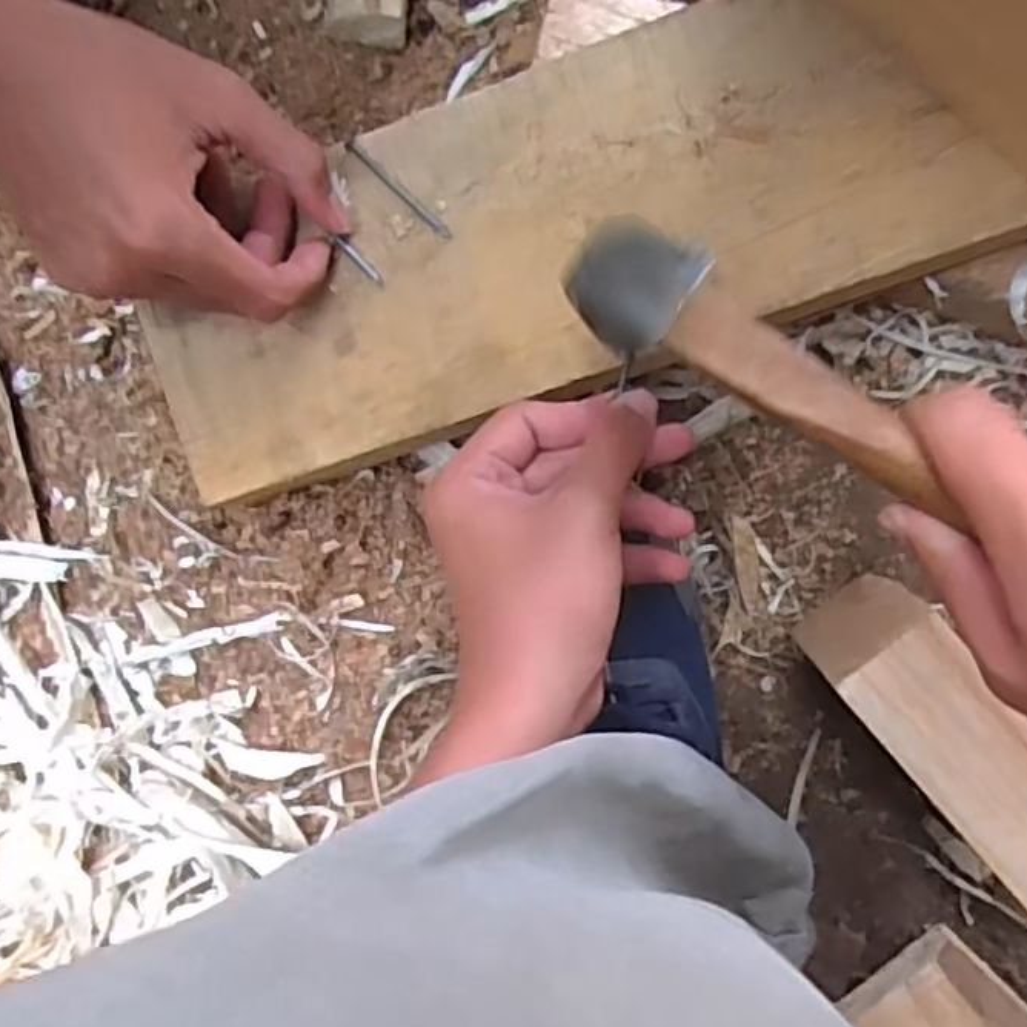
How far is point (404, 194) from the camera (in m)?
0.36
